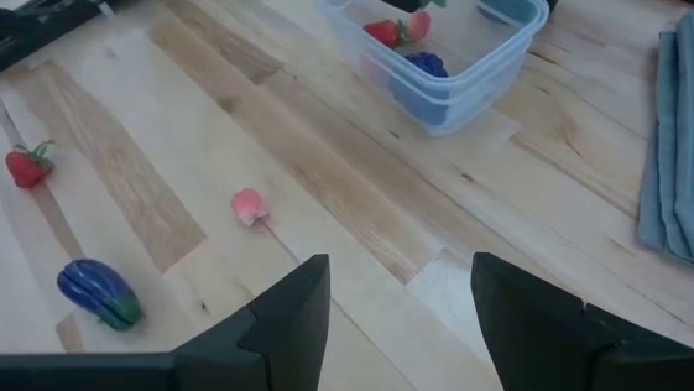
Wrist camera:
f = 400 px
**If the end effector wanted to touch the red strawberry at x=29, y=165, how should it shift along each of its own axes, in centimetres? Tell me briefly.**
You'd move 33.0 cm left, 4.7 cm down and 26.9 cm forward.

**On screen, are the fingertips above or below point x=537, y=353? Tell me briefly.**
In the image, the fingertips are above point x=537, y=353.

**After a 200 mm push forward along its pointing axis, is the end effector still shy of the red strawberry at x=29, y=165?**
yes

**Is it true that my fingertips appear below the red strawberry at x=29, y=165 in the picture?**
Yes.

